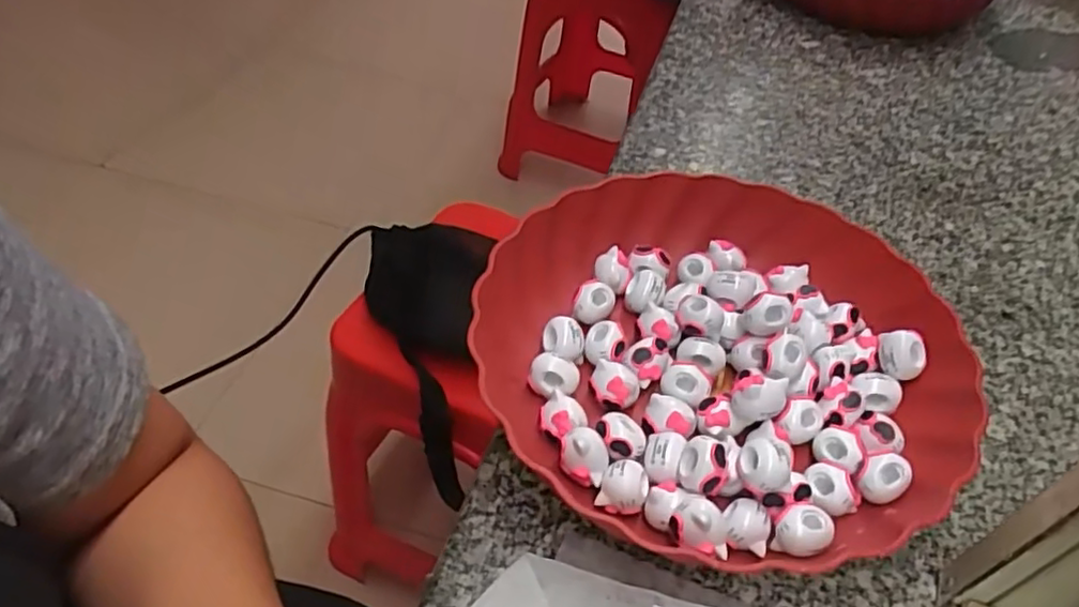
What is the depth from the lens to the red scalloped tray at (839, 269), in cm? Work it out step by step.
Opposite edges: (474, 363), (981, 363)
True size across the view ~ 26.2 cm
Size in the image = 981 - 474 = 507 px
Focal length ~ 700 px
Depth = focal length * true size / size in the image = 700 * 26.2 / 507 = 36.2 cm
